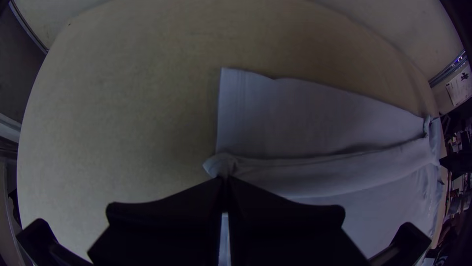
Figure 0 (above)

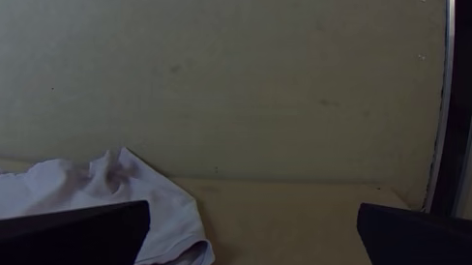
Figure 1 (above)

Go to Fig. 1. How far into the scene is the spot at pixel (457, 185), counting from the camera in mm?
564 millimetres, roughly.
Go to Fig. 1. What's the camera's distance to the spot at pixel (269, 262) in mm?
It's 333 millimetres away.
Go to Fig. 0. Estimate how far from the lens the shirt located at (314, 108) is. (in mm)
I'd estimate 135 millimetres.
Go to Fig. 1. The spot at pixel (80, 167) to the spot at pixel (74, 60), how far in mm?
Roughly 200 millimetres.
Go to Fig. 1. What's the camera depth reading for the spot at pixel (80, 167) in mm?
580 millimetres from the camera.
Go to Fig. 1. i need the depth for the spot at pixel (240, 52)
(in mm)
Its depth is about 541 millimetres.
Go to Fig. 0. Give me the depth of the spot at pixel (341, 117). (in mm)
The depth is 136 millimetres.
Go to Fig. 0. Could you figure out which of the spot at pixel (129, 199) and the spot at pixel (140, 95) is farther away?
The spot at pixel (140, 95) sits farther back.
